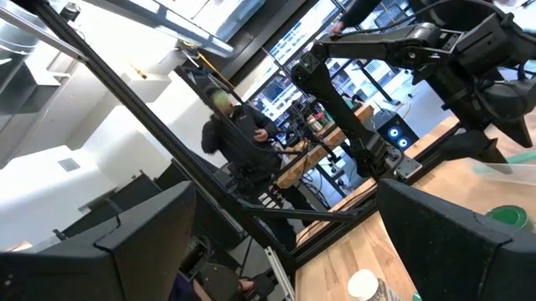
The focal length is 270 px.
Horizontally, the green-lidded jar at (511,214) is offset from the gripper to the right.
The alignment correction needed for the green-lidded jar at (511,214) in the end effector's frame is 264 mm right and 121 mm down.
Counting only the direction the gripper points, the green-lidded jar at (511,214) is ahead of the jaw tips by 164 mm.
